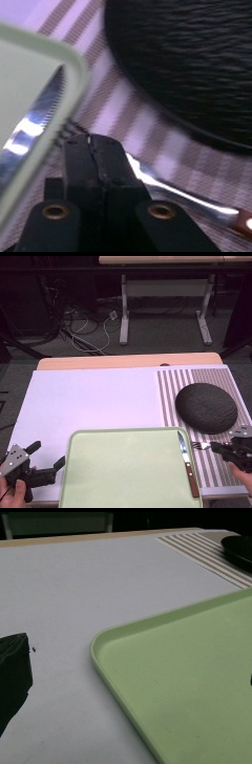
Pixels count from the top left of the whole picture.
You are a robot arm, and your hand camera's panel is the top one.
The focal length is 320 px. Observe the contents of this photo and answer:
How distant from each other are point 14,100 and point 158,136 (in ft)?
0.324

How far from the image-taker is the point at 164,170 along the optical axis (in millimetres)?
196

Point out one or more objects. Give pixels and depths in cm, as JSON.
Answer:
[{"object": "fork", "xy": [221, 214], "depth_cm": 18.1}]

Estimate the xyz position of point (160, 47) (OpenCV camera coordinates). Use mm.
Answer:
(21, -53, 229)

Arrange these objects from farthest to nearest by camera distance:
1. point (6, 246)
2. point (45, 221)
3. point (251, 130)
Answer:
point (251, 130), point (6, 246), point (45, 221)

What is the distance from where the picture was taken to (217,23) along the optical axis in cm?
25.0

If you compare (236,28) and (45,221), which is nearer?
(45,221)

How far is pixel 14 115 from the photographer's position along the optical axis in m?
0.205

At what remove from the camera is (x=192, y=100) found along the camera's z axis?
20.3 centimetres

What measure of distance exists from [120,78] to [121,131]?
0.141 ft

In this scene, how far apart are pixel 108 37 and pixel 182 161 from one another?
9.3 centimetres

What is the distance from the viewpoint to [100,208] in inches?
3.00

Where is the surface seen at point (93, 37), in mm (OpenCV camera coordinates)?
(-26, -68, 250)

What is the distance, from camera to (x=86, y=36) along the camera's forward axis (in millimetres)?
250

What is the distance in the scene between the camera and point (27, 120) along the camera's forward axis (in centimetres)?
20.1

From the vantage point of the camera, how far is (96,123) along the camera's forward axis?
210mm

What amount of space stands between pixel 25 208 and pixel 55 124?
5.6cm

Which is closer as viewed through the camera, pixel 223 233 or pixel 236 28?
pixel 223 233
